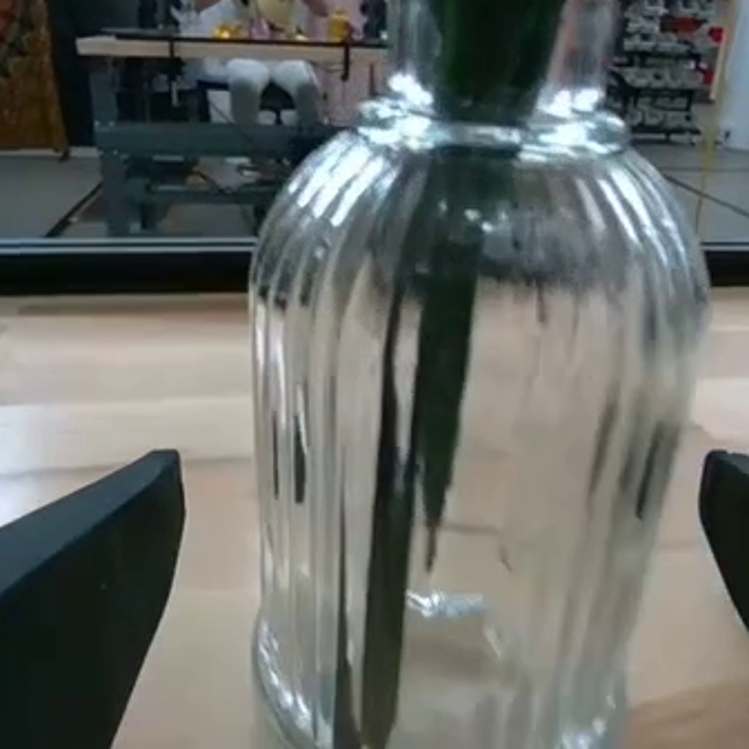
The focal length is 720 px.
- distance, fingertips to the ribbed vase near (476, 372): 3.3 centimeters
